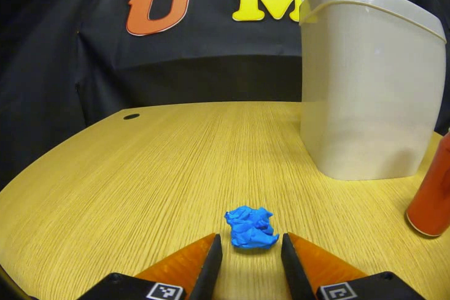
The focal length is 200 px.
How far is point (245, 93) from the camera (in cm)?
58.8
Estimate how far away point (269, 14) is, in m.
0.465
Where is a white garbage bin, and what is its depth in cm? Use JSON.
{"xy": [371, 82], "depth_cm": 15.9}
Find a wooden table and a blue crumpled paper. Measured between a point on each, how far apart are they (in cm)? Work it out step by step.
Wooden table: pixel (140, 168), depth ~ 24.2 cm
Blue crumpled paper: pixel (250, 227), depth ~ 13.4 cm
Gap across the image ~ 16.3 cm
Depth gap = 24.2 - 13.4 = 10.8 cm
Distance = sqrt(gap across the image**2 + depth gap**2) = sqrt(16.3**2 + 10.8**2) = 19.6 cm
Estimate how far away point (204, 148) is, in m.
0.297
